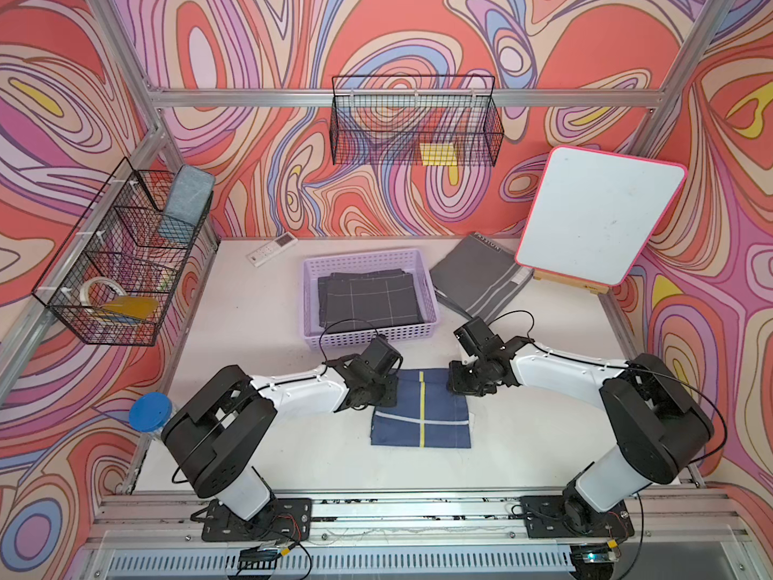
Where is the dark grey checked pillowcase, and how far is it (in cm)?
(385, 298), 105.0 cm
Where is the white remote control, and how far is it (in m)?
(284, 242), 1.202 m
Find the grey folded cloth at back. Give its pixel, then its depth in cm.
(477, 267), 113.9 cm
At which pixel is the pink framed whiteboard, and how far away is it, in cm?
(607, 227), 95.2 cm
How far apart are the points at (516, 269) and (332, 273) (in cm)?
52.5
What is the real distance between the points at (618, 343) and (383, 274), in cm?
63.3
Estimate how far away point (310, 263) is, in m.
1.075
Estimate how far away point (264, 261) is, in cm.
116.0
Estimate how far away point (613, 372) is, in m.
0.507
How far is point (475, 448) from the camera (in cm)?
84.2
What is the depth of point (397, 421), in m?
0.857
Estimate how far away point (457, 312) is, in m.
1.051
